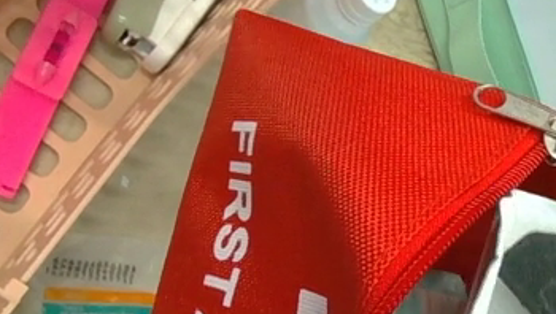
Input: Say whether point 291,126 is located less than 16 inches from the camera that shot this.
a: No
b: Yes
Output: b
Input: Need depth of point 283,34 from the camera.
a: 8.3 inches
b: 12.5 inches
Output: a
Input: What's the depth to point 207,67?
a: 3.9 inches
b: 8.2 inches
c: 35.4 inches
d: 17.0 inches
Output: d
